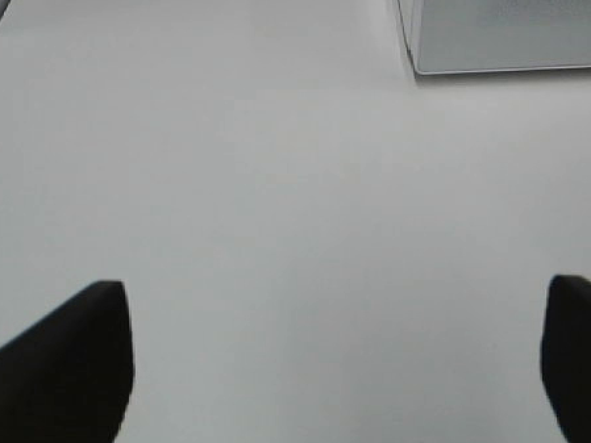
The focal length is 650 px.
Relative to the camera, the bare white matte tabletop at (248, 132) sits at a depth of 0.506 meters.
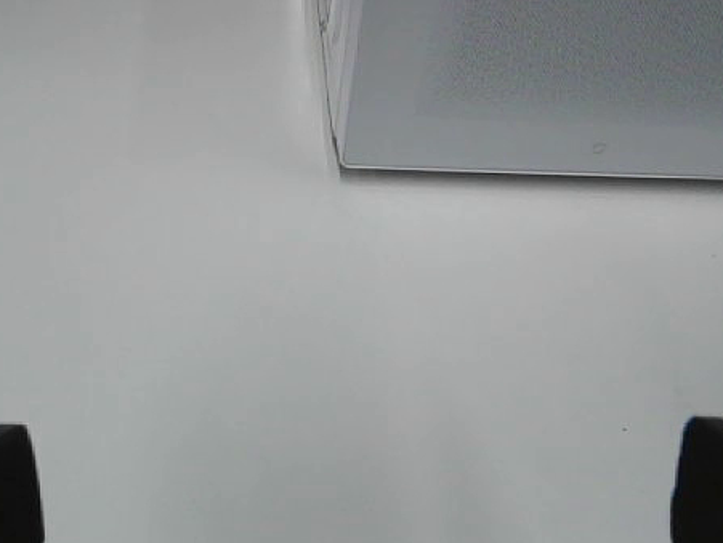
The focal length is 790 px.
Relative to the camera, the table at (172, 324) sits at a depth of 0.444 meters.
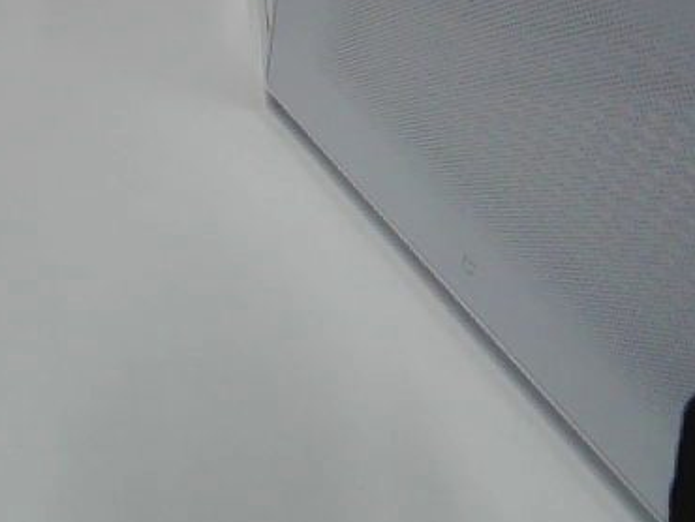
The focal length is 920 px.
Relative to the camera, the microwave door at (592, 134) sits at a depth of 0.346 meters.
